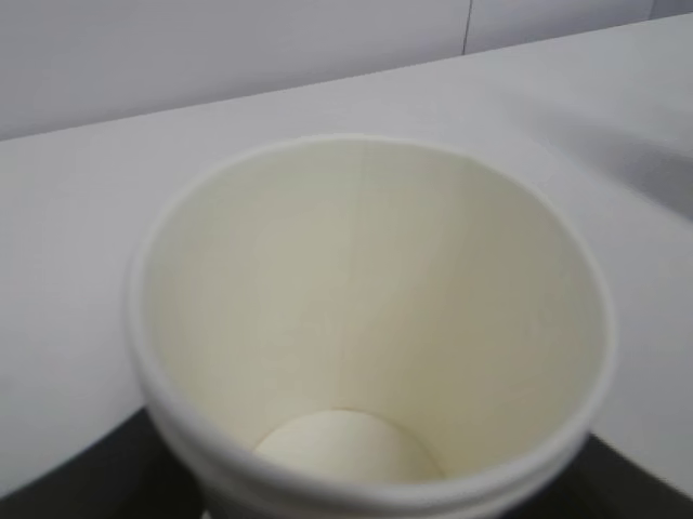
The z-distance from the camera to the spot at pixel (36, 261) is 21.1 centimeters.
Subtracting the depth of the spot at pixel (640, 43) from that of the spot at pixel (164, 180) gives -23.7 centimeters.
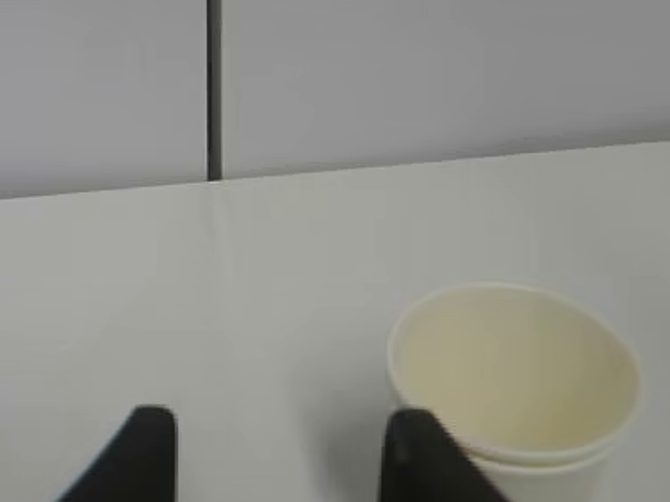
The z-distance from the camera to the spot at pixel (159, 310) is 40.4 centimeters.
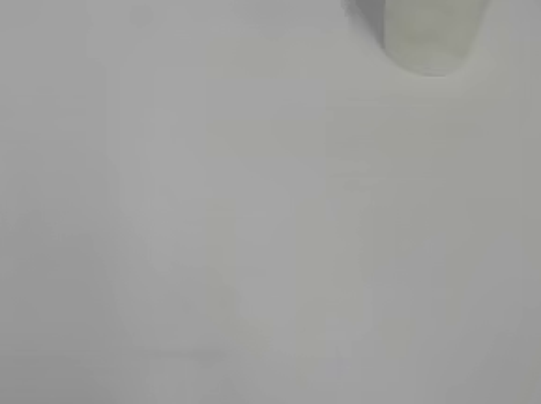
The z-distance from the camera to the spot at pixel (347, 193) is 46.9 centimeters.
